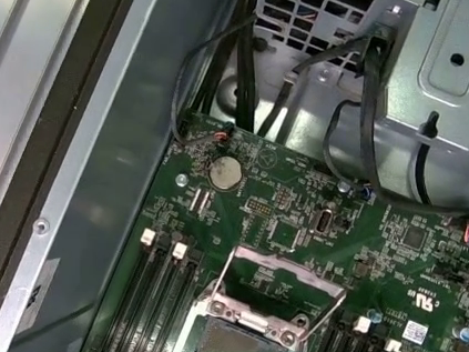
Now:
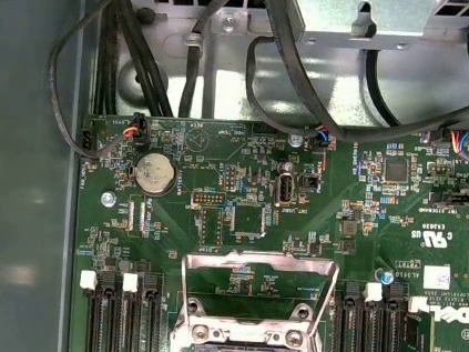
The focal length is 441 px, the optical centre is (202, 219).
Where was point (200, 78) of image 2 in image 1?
[284, 109]
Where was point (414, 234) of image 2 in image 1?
[409, 293]
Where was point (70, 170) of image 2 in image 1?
[161, 147]
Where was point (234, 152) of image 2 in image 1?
[292, 178]
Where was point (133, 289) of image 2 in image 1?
[179, 256]
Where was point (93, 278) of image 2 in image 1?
[152, 237]
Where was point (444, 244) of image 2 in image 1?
[430, 309]
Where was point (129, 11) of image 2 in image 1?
[249, 37]
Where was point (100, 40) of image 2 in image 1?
[216, 51]
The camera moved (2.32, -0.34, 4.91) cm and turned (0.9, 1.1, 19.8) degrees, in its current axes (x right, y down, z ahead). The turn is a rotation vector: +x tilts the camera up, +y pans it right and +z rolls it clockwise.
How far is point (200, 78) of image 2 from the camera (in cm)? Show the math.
Same point in image 1: (284, 109)
Lens distortion: small
Without the rotation = (284, 109) rotated by (-0.9, -1.1, -19.8) degrees = (235, 97)
Disparity in x = 235 - 200 = 35 px
Pixels from centre = 235 - 202 = 33 px
Depth = (focal length · move right - pixels from centre · move ahead) / disparity = (441 · 2.32 - 33 · 4.91) / 35 = (1023.12 - 162.03) / 35 = 861.09 / 35 = 24.6 cm
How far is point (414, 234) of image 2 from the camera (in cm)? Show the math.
Same point in image 1: (409, 293)
Lens distortion: small
Without the rotation = (409, 293) rotated by (-0.9, -1.1, -19.8) degrees = (413, 227)
Disparity in y = 227 - 234 = -7 px, too small to triangulate
Estimated depth ≈ 22.1 cm
